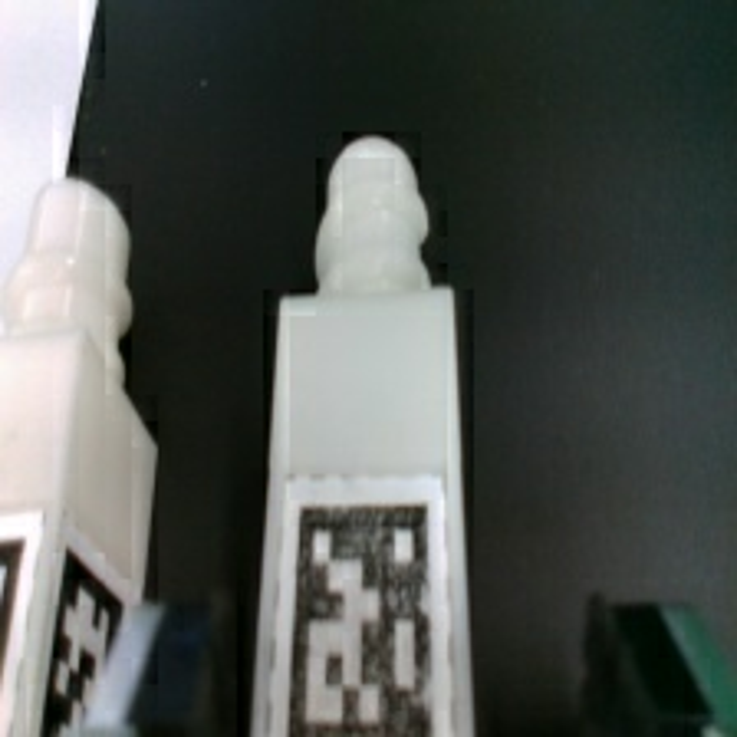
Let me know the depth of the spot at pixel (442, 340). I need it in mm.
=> The camera is 85 mm from the spot at pixel (442, 340).
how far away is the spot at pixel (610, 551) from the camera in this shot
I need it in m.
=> I'd estimate 0.104 m.
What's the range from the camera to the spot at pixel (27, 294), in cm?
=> About 10.2 cm from the camera.
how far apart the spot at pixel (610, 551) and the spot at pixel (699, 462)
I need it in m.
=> About 0.023 m apart.
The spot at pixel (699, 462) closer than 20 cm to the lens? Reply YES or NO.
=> YES
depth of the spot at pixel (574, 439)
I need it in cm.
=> 11.1 cm from the camera.
